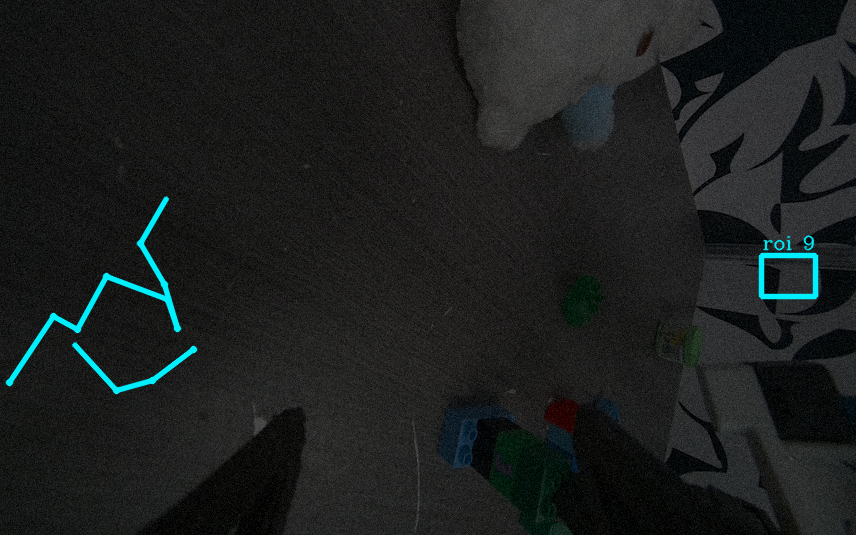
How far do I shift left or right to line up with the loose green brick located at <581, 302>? In the left-right direction, the loose green brick located at <581, 302> is displaced from the claw by 0.154 m right.
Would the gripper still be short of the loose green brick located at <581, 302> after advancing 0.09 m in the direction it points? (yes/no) Yes.
